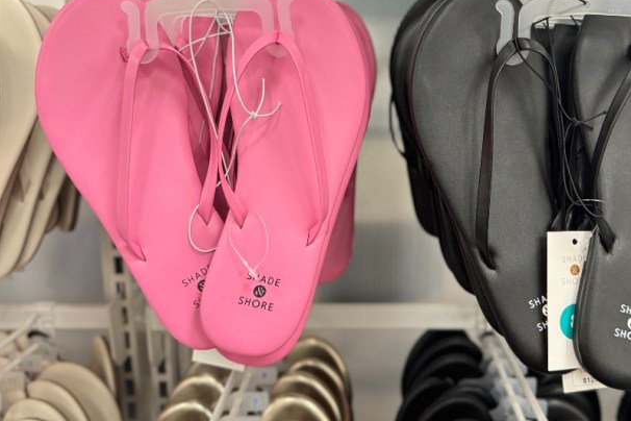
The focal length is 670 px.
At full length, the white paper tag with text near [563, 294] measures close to 85mm.
